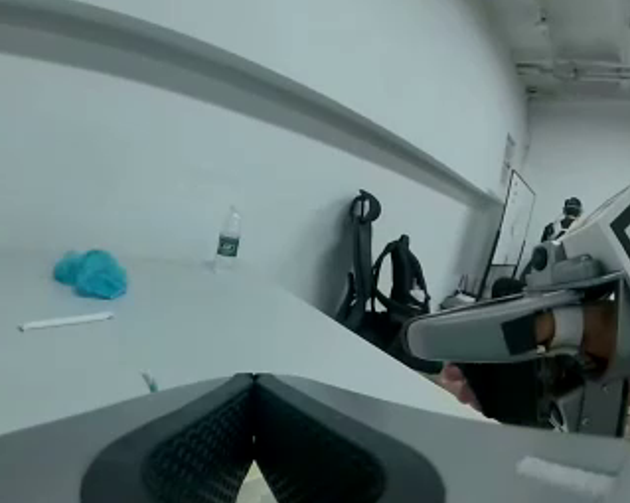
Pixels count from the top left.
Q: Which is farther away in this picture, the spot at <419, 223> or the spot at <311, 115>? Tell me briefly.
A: The spot at <419, 223> is farther.
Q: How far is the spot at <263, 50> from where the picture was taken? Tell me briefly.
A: The camera is 0.91 meters from the spot at <263, 50>.
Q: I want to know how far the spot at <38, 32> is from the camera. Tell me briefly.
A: Roughly 0.50 meters from the viewpoint.
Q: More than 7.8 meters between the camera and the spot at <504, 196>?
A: no
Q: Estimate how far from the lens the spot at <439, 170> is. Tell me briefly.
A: 2.19 meters.
